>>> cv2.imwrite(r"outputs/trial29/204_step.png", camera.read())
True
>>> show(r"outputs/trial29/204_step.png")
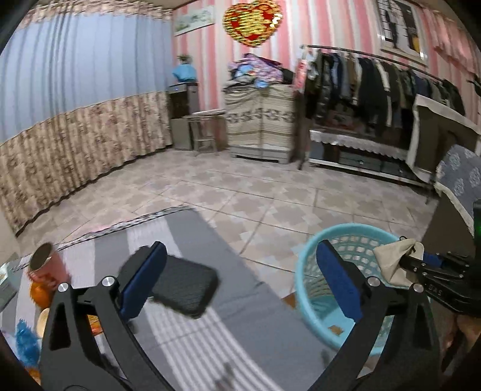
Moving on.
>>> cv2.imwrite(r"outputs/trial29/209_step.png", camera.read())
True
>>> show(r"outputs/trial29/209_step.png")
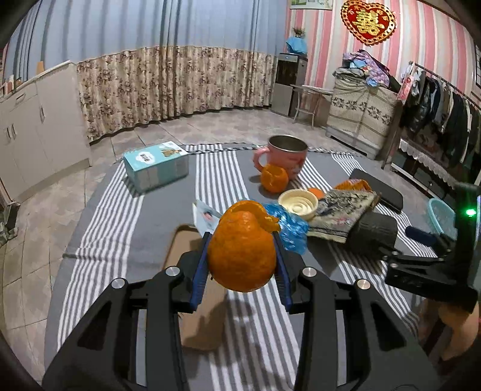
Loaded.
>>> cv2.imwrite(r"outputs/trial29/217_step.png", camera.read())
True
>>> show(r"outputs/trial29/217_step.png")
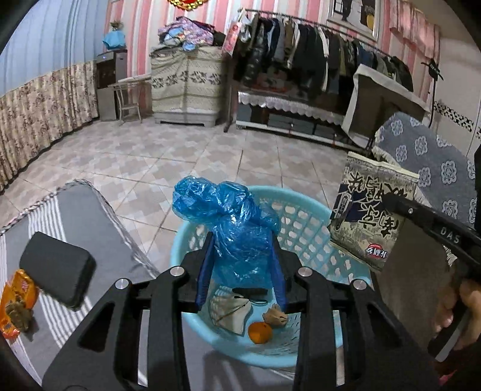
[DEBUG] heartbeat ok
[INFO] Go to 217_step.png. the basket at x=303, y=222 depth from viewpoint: 1 foot
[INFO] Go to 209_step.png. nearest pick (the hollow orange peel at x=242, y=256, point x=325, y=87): The hollow orange peel at x=242, y=256
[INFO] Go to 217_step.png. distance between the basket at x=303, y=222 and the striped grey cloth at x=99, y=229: 1 foot
